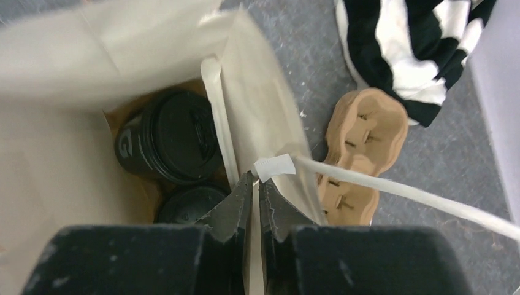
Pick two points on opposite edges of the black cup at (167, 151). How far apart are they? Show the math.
Real size ≈ 7.6 cm
Endpoints: (156, 96), (174, 182)
Apparent size = √((174 - 156)² + (182 - 96)²) = 88 px
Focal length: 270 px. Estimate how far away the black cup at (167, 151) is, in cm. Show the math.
Distance from the camera = focal length × real size / apparent size = 270 × 7.6 / 88 = 23.3 cm
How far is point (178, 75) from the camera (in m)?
0.186
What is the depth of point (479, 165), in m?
0.527
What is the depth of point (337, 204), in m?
0.401
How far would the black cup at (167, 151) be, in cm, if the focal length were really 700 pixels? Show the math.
Distance from the camera = focal length × real size / apparent size = 700 × 7.6 / 88 = 60.5 cm
